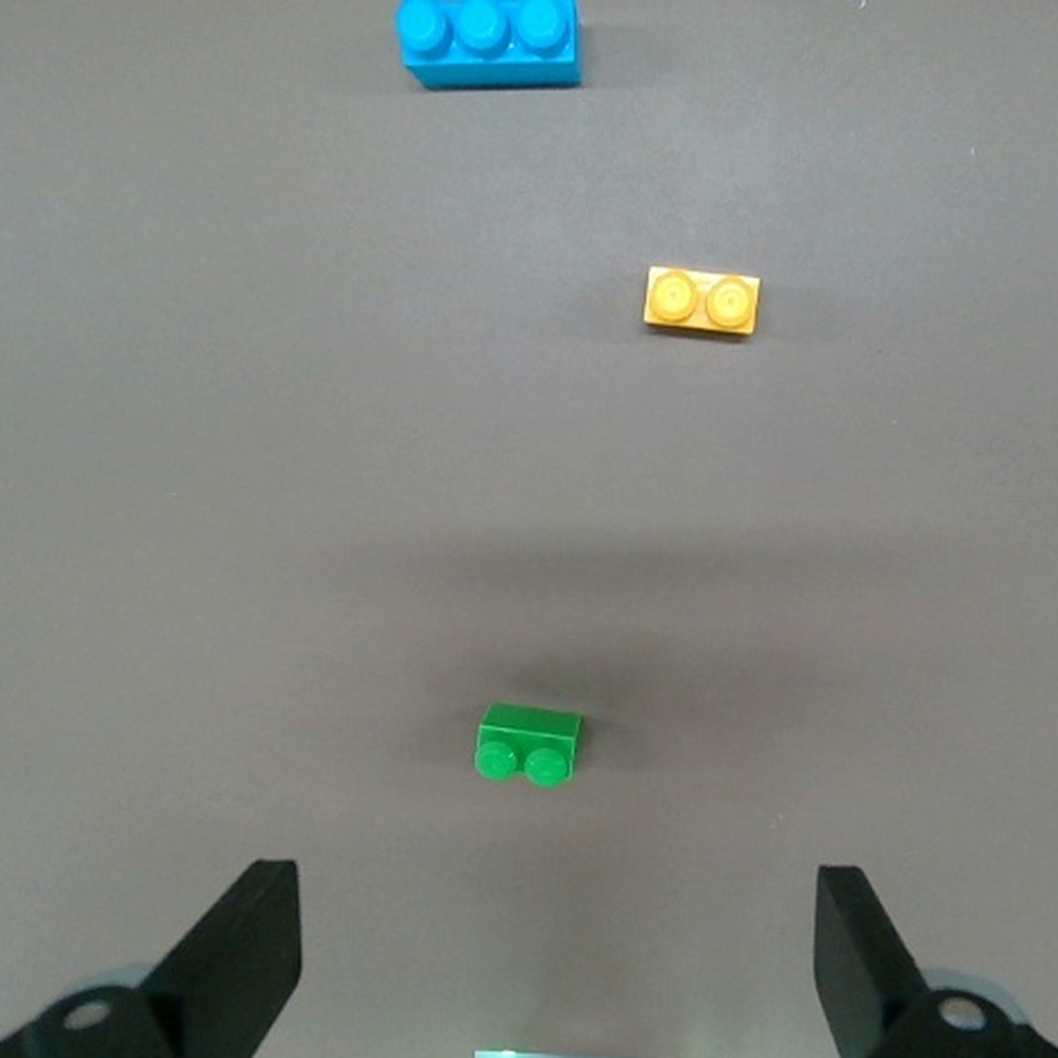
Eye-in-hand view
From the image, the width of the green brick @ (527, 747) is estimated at 44 millimeters.
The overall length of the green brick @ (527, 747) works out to 65 millimeters.
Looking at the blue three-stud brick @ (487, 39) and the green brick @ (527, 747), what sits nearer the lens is the blue three-stud brick.
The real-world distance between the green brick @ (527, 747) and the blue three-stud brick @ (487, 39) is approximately 406 millimeters.
